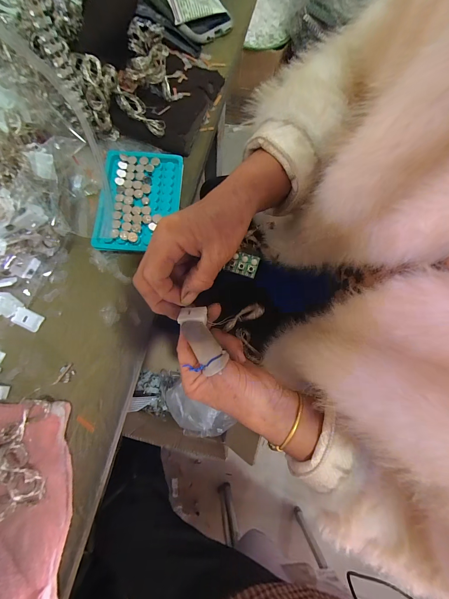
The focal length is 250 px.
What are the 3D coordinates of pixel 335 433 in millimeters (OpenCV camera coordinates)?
(101, 121, 227)

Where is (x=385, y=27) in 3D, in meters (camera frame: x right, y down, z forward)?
(0.133, -0.224, 0.206)

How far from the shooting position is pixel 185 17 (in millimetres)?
392

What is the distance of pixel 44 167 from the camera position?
10.57 inches

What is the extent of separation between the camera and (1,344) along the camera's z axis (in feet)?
0.91

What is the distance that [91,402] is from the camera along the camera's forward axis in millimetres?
266

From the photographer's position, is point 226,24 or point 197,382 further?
point 226,24

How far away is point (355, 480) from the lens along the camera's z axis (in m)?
0.22

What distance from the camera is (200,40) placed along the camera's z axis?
15.70 inches

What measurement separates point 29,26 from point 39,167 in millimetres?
133

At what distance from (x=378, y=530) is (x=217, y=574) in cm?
32.3

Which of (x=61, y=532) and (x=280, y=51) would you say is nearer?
(x=61, y=532)

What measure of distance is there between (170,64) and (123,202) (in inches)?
9.65

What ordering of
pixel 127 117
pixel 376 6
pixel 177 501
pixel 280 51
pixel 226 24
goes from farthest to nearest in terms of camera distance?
pixel 280 51, pixel 177 501, pixel 226 24, pixel 127 117, pixel 376 6

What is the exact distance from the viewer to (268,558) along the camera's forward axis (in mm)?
479

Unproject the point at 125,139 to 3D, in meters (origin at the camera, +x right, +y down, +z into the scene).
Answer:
(-0.137, -0.220, 0.345)

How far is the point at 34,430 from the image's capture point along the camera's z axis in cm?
24.5

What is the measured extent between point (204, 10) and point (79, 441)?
2.089 ft

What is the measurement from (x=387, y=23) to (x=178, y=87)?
10.59 inches

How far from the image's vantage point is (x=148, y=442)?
62.7 centimetres

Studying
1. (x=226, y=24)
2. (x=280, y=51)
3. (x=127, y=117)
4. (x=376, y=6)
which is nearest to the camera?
(x=376, y=6)

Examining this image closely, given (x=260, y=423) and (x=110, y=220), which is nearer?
(x=260, y=423)
